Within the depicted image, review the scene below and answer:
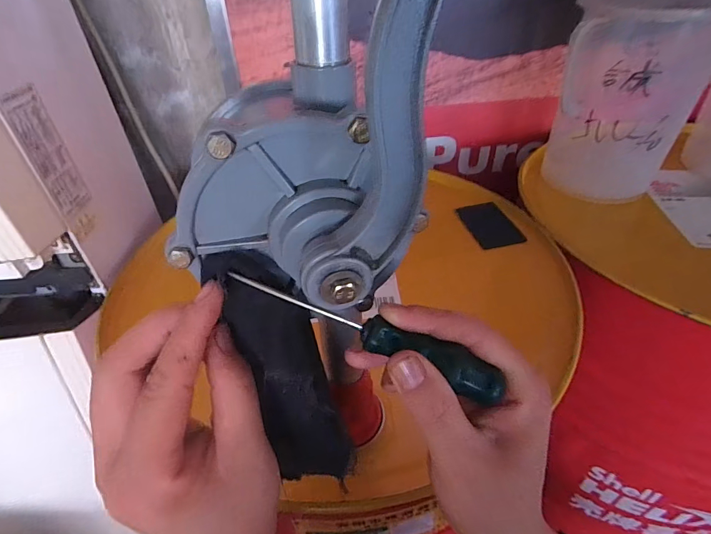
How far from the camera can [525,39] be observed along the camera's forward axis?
69.2cm

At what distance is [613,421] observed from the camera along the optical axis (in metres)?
0.59

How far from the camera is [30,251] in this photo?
40.9 centimetres

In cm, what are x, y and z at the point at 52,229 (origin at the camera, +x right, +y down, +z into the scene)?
(-33.8, -4.1, 43.3)

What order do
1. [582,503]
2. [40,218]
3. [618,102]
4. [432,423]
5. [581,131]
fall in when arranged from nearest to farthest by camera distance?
[432,423] < [40,218] < [618,102] < [581,131] < [582,503]

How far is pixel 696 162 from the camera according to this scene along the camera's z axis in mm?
683

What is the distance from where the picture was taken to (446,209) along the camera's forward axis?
0.62 meters

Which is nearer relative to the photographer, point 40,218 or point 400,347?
point 400,347

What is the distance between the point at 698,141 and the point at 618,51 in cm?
32.5

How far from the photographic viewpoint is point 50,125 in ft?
1.40

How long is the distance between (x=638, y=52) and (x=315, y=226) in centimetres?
54.4

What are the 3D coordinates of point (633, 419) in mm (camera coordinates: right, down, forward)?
(388, 212, 561)

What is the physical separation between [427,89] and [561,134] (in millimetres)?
248

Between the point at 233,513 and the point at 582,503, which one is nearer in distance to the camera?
the point at 233,513

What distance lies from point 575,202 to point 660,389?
1.048 feet

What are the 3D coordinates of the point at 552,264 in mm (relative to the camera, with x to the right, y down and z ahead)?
(249, -3, 502)

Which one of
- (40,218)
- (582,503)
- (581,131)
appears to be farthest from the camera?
(582,503)

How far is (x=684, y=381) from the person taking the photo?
18.91 inches

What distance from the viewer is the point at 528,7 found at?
0.67 meters

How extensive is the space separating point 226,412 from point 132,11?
728mm

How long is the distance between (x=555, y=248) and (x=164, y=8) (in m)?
0.71

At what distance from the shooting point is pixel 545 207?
2.379 ft

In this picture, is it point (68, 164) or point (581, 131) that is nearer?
point (68, 164)
